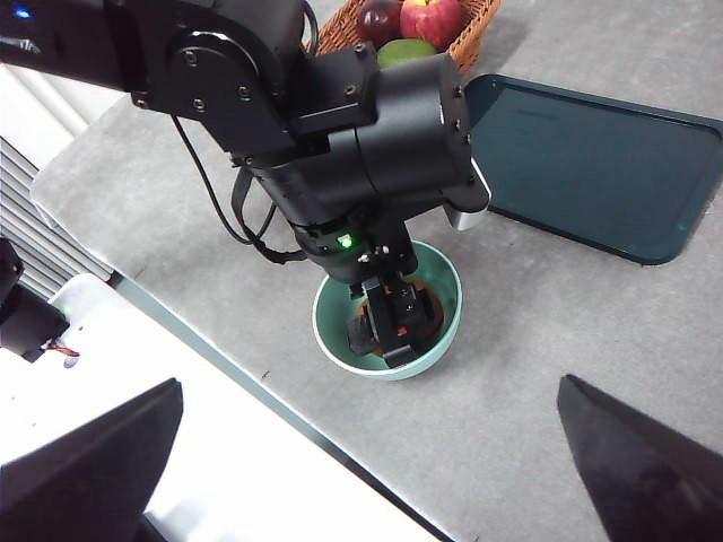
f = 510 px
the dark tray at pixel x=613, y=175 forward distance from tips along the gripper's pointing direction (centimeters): 35
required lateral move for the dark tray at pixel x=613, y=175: right
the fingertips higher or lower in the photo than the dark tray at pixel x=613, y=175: lower
